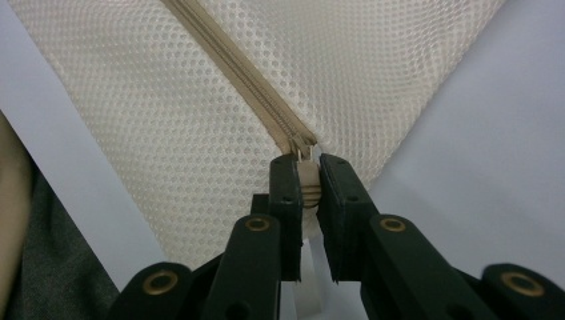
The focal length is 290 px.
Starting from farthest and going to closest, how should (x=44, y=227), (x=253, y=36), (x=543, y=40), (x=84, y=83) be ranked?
(x=44, y=227)
(x=543, y=40)
(x=84, y=83)
(x=253, y=36)

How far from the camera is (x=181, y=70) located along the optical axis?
0.106 m

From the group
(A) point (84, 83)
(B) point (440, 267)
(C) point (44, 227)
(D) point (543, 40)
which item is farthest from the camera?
(C) point (44, 227)

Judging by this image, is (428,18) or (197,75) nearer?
(197,75)

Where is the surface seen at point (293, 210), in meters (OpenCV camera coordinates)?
(0.003, 0.013, 0.073)

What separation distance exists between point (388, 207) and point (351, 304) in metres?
0.045

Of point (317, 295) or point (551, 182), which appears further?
point (551, 182)

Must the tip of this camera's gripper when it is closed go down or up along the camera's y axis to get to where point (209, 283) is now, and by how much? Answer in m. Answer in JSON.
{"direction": "down", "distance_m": 0.021}

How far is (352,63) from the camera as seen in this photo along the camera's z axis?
0.132 metres

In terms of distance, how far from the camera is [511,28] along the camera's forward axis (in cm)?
15.8

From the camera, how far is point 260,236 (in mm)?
64

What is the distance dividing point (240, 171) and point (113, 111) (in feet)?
0.199

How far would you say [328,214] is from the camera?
8.2 cm

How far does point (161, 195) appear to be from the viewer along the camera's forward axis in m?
0.103

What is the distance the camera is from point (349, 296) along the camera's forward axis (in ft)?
0.375

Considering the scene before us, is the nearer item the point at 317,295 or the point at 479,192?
the point at 317,295

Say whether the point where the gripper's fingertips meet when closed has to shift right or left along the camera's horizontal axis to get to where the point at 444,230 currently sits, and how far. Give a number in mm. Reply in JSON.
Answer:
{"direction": "right", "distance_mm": 63}

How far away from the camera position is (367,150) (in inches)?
4.37

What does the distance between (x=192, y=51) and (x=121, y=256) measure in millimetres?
95

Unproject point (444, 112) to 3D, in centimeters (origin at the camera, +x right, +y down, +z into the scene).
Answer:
(8.1, -2.3, 14.3)

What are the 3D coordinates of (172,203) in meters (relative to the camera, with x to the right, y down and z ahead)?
(-0.038, 0.015, 0.101)

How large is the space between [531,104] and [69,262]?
0.281 metres

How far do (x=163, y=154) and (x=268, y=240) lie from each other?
0.062m

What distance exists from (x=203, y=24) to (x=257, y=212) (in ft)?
0.242

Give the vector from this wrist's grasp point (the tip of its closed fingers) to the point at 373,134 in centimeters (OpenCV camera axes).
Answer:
(2.8, -1.7, 0.3)

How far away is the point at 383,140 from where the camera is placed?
0.117 metres

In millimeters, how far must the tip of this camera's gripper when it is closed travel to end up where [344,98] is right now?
35
